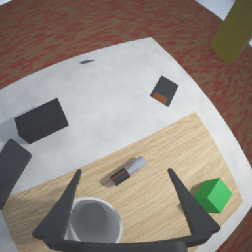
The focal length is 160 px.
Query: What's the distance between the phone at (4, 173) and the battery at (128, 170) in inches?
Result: 9.5
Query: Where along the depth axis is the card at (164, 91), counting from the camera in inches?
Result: 14.9
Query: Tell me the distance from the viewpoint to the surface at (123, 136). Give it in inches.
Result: 12.3
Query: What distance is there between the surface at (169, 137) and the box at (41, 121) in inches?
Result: 10.1
